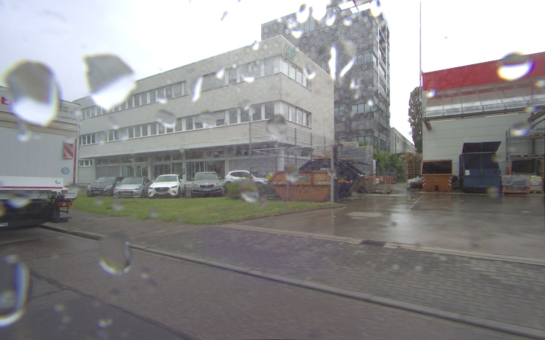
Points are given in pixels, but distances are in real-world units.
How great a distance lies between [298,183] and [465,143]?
15.3 meters

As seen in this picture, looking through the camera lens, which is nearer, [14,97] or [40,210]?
[14,97]

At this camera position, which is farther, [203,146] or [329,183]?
[203,146]

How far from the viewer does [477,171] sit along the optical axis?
54.6 ft

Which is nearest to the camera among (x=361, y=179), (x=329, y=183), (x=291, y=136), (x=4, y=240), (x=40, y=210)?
(x=4, y=240)

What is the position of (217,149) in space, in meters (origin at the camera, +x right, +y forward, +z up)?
(-5.26, 26.58, 2.37)

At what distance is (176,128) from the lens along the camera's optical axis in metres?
30.5

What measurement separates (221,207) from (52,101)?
245 inches

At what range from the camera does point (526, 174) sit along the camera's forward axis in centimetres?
1900

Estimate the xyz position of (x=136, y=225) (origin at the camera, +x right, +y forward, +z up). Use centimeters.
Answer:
(-429, 876, -154)

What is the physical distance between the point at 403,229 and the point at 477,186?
13.1m

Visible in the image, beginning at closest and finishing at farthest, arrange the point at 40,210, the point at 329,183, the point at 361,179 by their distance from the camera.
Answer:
the point at 40,210
the point at 329,183
the point at 361,179

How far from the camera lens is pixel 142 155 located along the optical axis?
33.8 meters

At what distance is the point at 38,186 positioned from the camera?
24.4 feet

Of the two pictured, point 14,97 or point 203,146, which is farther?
point 203,146

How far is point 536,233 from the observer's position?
21.1 feet

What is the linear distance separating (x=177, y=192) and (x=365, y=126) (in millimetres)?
50224

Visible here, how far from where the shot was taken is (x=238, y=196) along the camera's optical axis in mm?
14476

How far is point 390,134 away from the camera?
7920 centimetres

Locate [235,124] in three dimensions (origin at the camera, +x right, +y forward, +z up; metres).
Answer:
(-3.52, 25.99, 4.54)

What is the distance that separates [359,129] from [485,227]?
55.0 meters

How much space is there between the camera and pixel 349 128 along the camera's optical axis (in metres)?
60.4

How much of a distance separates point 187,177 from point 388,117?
59.5m
